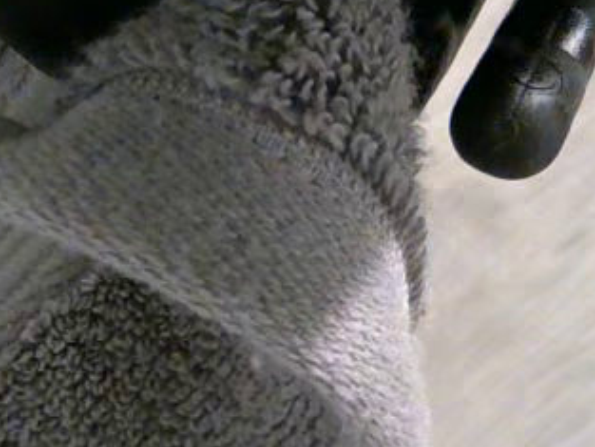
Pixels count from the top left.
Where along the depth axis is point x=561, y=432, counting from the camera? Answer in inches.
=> roughly 22 inches
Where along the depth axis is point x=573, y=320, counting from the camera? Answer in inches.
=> roughly 22 inches
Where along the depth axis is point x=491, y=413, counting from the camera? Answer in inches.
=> roughly 22 inches
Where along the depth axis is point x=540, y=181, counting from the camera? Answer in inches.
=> roughly 23 inches
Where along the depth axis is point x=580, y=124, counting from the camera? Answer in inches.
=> roughly 23 inches
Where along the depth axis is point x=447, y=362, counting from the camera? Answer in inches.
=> roughly 22 inches
